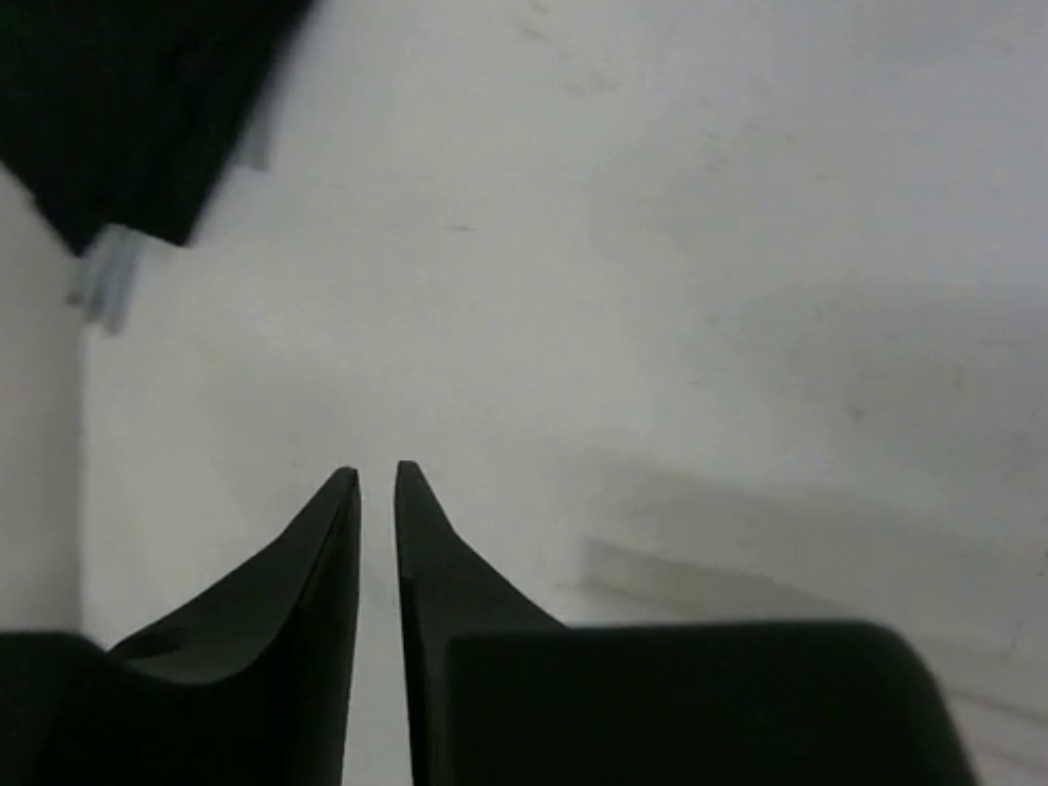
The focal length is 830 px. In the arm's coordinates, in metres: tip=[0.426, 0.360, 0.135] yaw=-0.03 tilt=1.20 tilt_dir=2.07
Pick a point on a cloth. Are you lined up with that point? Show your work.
Cloth: pixel (108, 9)
Going straight down, the gripper lands at: (723, 459)
Gap right in the picture ≈ -0.233 m
Gap up in the picture ≈ 0.194 m
Picture right, in the arm's axes = (cos(yaw), sin(yaw)) = (cos(-0.03), sin(-0.03)) = (1.000, -0.030)
Picture up, in the arm's axes = (-sin(yaw), cos(yaw)) = (0.030, 1.000)
Move = gap right * picture right + gap up * picture up = -0.233 * (1.000, -0.030) + 0.194 * (0.030, 1.000) = (-0.227, 0.201) m
Goal = tip + move = (0.426, 0.360) + (-0.227, 0.201) = (0.199, 0.561) m
Length of the move = sqrt((-0.227)^2 + 0.201^2) = 0.303 m
Lined up (within 0.02 m)? 0.303 >= 0.02, so no
